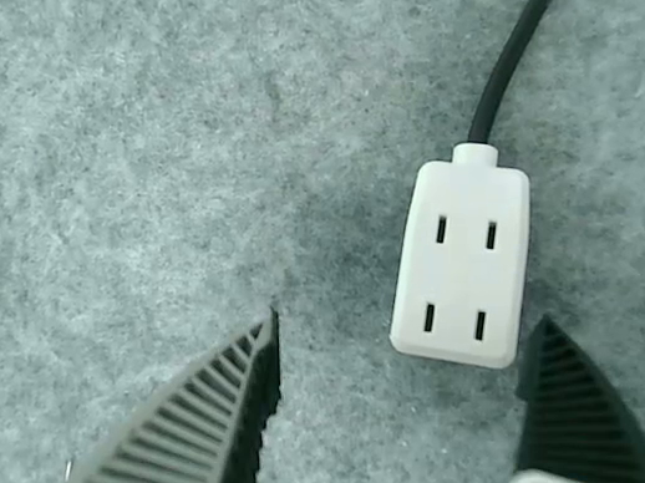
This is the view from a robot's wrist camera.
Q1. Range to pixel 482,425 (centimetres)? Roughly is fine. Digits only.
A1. 15

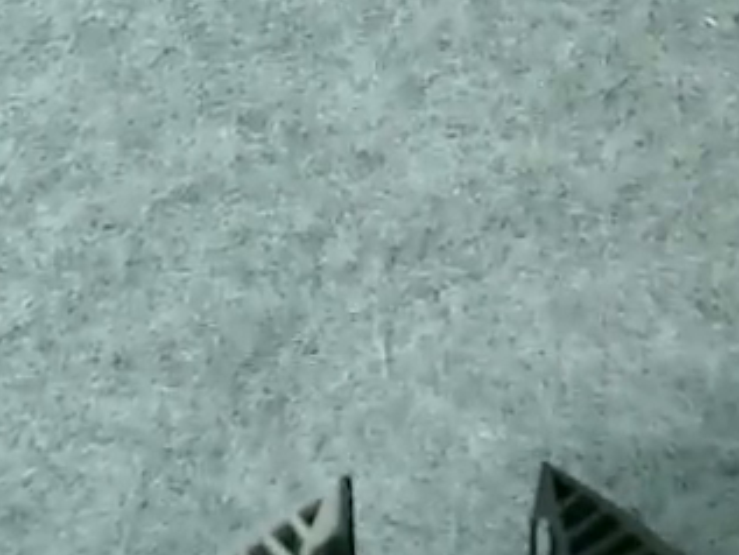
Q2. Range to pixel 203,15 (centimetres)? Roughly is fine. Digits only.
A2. 25

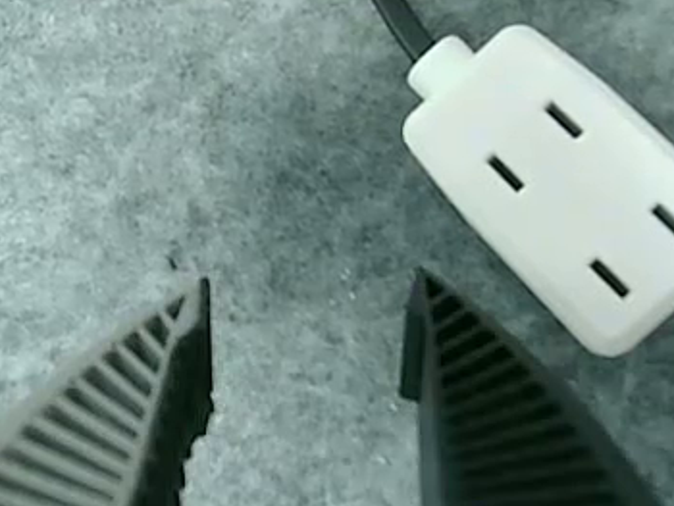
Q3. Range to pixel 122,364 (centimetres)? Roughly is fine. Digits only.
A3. 11

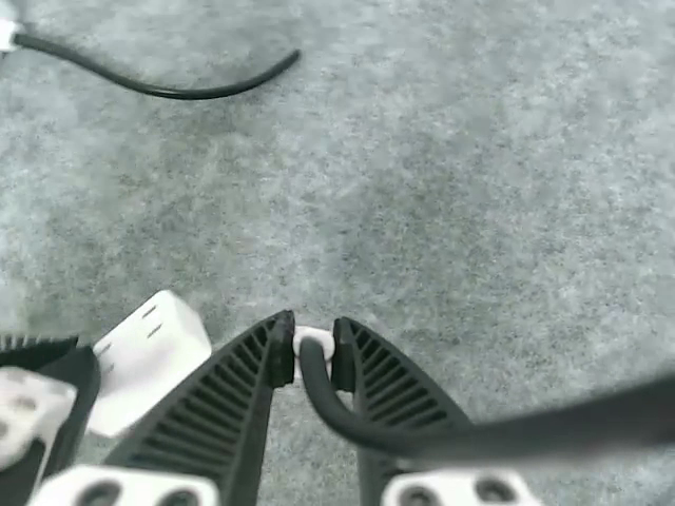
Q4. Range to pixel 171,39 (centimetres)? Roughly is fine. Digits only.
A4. 21

